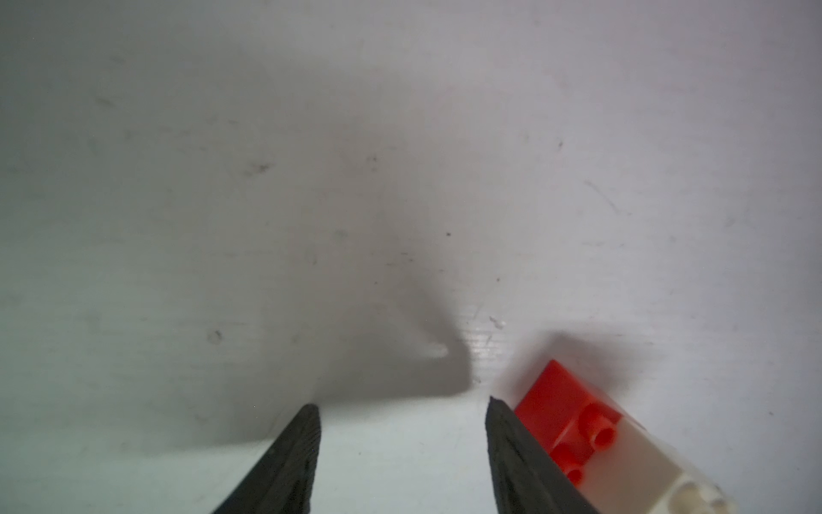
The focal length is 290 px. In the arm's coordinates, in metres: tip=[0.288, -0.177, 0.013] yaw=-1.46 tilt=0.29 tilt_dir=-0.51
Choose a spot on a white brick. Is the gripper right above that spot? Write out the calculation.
White brick: pixel (644, 462)
Where the gripper would land: (405, 403)
Offset right in the image ≈ 0.068 m
Offset up in the image ≈ -0.007 m
Image right, in the arm's axes = (cos(yaw), sin(yaw)) = (cos(-1.46), sin(-1.46)) = (0.111, -0.994)
Image up, in the arm's axes = (-sin(yaw), cos(yaw)) = (0.994, 0.111)
Move = offset right · image right + offset up · image up = 0.068 · (0.111, -0.994) + (-0.007) · (0.994, 0.111) = (0.001, -0.068) m
Goal = tip + move = (0.288, -0.177) + (0.001, -0.068) = (0.289, -0.245) m
Distance to move = √(0.001² + (-0.068)²) = 0.068 m
Lined up (within 0.02 m)? 0.068 ≥ 0.02, so no
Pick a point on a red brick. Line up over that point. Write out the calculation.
Red brick: pixel (551, 400)
Where the gripper would land: (405, 403)
Offset right in the image ≈ 0.050 m
Offset up in the image ≈ 0.000 m
Image right, in the arm's axes = (cos(yaw), sin(yaw)) = (cos(-1.46), sin(-1.46)) = (0.111, -0.994)
Image up, in the arm's axes = (-sin(yaw), cos(yaw)) = (0.994, 0.111)
Move = offset right · image right + offset up · image up = 0.050 · (0.111, -0.994) + 0.000 · (0.994, 0.111) = (0.006, -0.050) m
Goal = tip + move = (0.288, -0.177) + (0.006, -0.050) = (0.294, -0.227) m
Distance to move = √(0.006² + (-0.050)²) = 0.050 m
Already lined up (within 0.02 m)? 0.050 ≥ 0.02, so no
